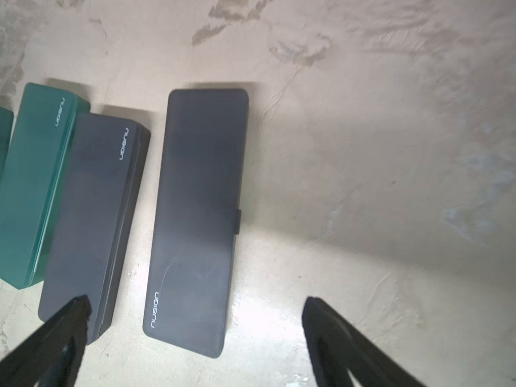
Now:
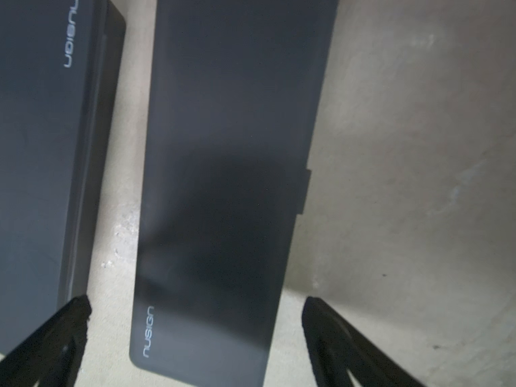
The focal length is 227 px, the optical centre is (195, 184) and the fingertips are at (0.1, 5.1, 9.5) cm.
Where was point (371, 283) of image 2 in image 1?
[292, 282]
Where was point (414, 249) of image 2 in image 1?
[314, 259]
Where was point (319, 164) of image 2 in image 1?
[254, 208]
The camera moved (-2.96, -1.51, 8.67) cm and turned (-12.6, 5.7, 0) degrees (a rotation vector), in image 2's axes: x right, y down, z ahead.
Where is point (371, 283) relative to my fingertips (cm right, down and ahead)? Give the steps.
In image 1: (292, 282)
Lens distortion: small
With the camera's turn undone = (292, 282) rotated by (12.6, -5.7, 0) degrees = (261, 225)
Parallax in x = 261 − 371 = -110 px
Pixels from centre = 261 − 195 = 66 px
Depth = (focal length × move right − pixels from centre × move ahead) / parallax = (227 × (-2.96) − 66 × 8.67) / (-110) = (-671.92 − 572.22) / (-110) = -1244.14 / (-110) = 11.3 cm
Right of the camera ≈ 8.8 cm
Down from the camera ≈ 4.6 cm
Offset = (right, down, depth) − fingertips = (8.8, 4.6, 11.3) − (0.1, 5.1, 9.5) = (8.7, -0.5, 1.8) cm
Between the fingers? no
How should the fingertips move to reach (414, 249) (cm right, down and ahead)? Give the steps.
In image 1: (314, 259)
Lens distortion: small
With the camera's turn undone = (314, 259) rotated by (12.6, -5.7, 0) degrees = (282, 205)
Parallax in x = 282 − 414 = -132 px
Pixels from centre = 282 − 195 = 87 px
Depth = (focal length × move right − pixels from centre × move ahead) / parallax = (227 × (-2.96) − 87 × 8.67) / (-132) = (-671.92 − 754.29) / (-132) = -1426.21 / (-132) = 10.8 cm
Right of the camera ≈ 10.4 cm
Down from the camera ≈ 2.9 cm
Offset = (right, down, depth) − fingertips = (10.4, 2.9, 10.8) − (0.1, 5.1, 9.5) = (10.3, -2.2, 1.3) cm
Between the fingers? no
